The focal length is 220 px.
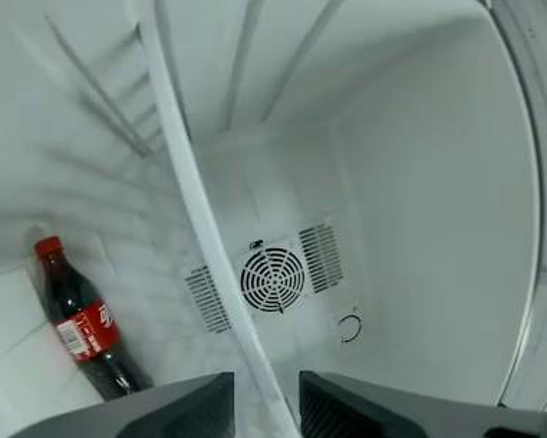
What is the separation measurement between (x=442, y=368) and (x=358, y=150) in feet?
0.87

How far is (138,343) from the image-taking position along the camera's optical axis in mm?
204

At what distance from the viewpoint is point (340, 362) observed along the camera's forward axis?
27.5 centimetres

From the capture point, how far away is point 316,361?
0.27 m

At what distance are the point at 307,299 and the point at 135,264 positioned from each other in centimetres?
21.4

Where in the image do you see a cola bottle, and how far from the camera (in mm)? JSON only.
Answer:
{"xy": [83, 322], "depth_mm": 148}

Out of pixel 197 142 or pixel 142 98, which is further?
pixel 197 142

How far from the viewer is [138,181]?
21.7 centimetres

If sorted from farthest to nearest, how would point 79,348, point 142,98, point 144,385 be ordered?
point 144,385
point 79,348
point 142,98

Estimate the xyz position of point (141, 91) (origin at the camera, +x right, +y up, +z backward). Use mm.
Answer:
(-72, 76, -108)

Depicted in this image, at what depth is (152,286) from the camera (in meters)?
0.22

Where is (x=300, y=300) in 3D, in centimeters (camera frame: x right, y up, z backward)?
(3.6, -10.4, -26.3)

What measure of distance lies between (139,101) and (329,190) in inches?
8.65

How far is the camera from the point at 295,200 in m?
0.26

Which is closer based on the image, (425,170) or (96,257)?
(425,170)

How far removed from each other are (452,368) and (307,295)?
0.19 metres

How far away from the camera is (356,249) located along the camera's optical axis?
0.28 meters

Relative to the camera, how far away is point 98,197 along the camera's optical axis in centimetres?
20.2
